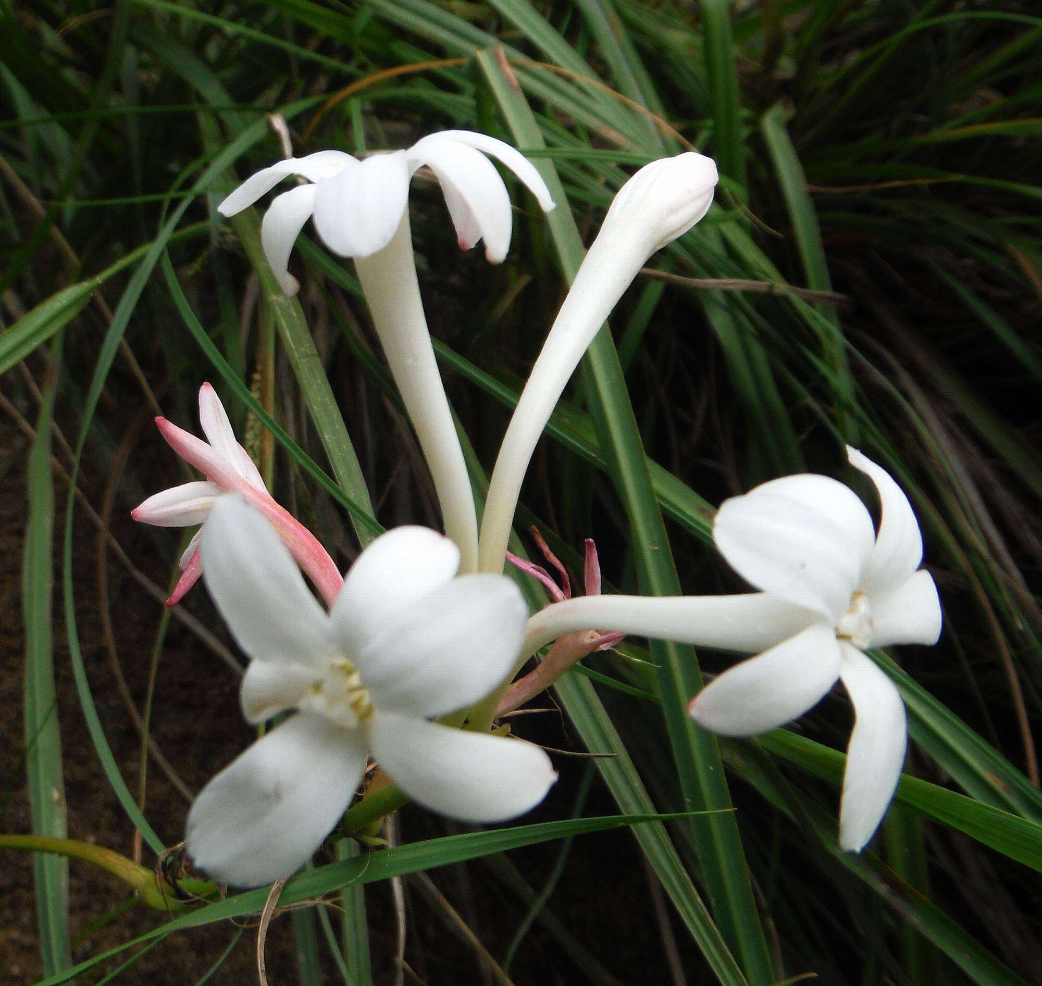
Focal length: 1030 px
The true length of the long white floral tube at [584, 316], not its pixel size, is 5 centimeters.
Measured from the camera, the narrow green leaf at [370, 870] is 11 centimeters away.
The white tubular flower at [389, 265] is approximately 3 centimeters in width.
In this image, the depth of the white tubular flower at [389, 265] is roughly 11 centimeters.
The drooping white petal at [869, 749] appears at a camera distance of 9 centimeters.
